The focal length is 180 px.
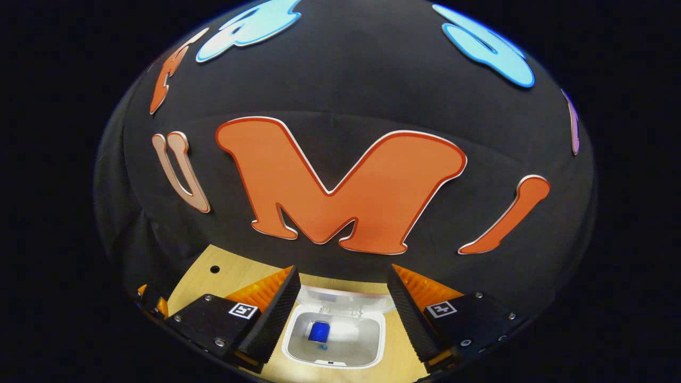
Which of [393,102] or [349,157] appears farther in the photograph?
[349,157]

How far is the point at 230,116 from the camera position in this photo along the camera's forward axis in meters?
0.174

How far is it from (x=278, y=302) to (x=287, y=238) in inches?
10.88

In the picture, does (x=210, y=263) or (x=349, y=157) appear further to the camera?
(x=210, y=263)

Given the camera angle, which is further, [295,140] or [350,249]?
[350,249]

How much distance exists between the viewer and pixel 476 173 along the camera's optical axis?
18.8 cm

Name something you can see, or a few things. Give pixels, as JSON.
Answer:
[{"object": "can", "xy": [319, 331]}]

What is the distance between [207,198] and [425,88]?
1.526 ft

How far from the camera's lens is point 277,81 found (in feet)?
0.468

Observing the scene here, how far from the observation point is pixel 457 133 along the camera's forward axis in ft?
0.520

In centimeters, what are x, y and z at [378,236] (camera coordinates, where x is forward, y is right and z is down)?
(29.8, 6.7, 8.5)

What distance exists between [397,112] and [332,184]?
0.135 metres

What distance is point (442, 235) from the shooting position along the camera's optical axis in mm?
285

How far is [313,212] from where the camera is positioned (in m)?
0.273

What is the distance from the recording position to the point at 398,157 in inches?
7.53

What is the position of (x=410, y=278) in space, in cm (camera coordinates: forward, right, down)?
(11.0, 5.4, 7.2)

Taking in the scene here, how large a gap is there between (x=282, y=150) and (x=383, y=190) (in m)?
0.146

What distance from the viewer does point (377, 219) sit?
0.874ft
